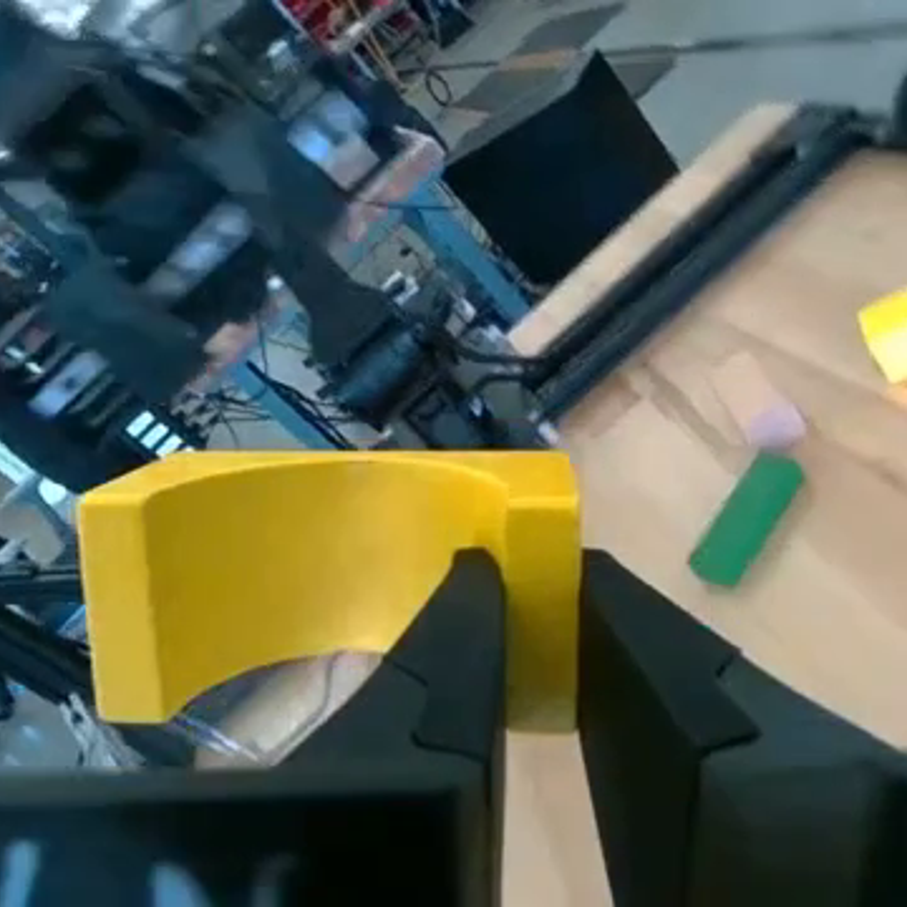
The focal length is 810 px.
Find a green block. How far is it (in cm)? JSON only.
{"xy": [739, 530], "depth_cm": 41.5}
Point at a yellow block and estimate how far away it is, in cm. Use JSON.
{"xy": [898, 326], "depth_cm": 41.4}
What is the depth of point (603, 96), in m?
2.30
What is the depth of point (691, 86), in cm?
321.0
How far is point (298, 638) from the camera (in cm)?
12.8
